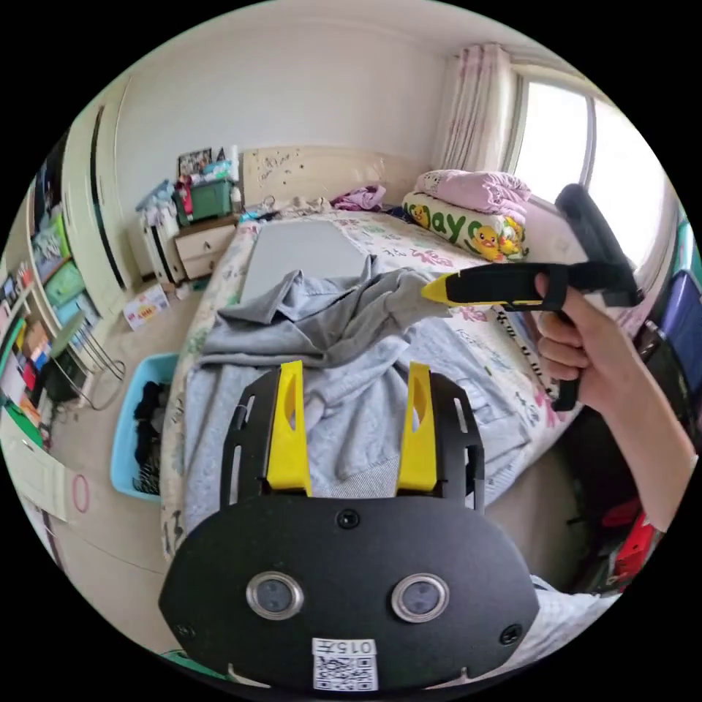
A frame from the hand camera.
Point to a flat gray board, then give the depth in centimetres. (x=300, y=248), 80.1 cm
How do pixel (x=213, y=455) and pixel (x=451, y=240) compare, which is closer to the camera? Pixel (x=213, y=455)
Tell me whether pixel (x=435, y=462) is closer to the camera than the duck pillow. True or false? True
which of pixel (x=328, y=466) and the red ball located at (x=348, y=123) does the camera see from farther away Not in view
